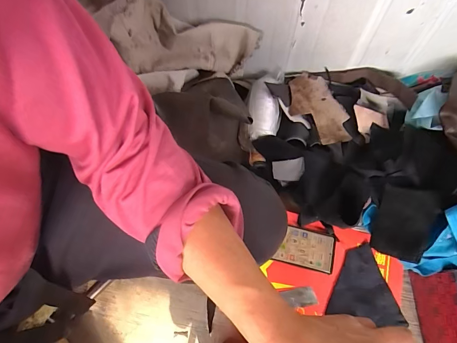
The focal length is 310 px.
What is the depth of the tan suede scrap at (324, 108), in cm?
67.8
